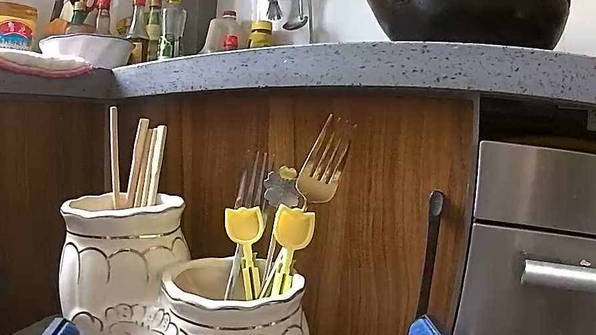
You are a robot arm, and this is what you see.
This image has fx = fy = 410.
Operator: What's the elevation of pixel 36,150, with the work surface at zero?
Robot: 178 mm
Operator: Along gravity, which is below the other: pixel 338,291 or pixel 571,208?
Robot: pixel 338,291
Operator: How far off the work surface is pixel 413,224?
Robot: 118 mm
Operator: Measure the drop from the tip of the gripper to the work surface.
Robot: 135 mm
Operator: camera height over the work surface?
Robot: 195 mm
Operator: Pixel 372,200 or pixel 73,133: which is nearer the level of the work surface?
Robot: pixel 372,200
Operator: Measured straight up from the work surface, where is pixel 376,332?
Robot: 0 mm
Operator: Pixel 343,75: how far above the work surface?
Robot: 254 mm
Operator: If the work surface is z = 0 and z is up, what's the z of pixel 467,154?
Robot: 189 mm
